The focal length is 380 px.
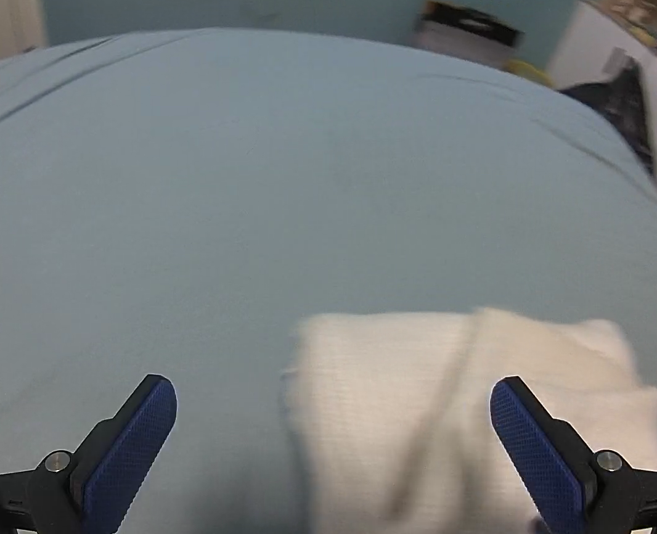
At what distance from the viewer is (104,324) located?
31.0 centimetres

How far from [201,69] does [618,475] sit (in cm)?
71.2

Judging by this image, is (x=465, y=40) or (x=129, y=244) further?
(x=465, y=40)

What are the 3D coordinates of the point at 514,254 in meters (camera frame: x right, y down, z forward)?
(0.234, -0.016, 0.433)

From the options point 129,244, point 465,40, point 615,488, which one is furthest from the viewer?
point 465,40

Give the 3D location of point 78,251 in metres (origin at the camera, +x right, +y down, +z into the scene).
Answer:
(-0.271, -0.016, 0.345)

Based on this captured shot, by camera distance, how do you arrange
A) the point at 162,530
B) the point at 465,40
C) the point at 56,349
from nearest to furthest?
the point at 162,530 < the point at 56,349 < the point at 465,40

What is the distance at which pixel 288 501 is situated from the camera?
256mm

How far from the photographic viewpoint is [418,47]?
148.4 cm

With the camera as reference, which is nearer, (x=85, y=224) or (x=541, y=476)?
(x=541, y=476)

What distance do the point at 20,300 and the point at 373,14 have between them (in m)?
1.683

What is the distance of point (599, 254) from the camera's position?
0.476 m

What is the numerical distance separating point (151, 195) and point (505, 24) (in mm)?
1792

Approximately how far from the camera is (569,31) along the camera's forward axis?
56.05 inches

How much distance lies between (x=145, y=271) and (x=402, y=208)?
0.986 feet

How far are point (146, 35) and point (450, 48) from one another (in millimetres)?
1331

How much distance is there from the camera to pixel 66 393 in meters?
0.266

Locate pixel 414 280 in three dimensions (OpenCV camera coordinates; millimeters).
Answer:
(89, 14, 385)

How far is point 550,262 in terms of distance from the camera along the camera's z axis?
0.439 meters

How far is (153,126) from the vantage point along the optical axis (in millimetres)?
472

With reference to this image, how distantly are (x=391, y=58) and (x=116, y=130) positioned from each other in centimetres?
56.2

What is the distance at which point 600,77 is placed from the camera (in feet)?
4.315
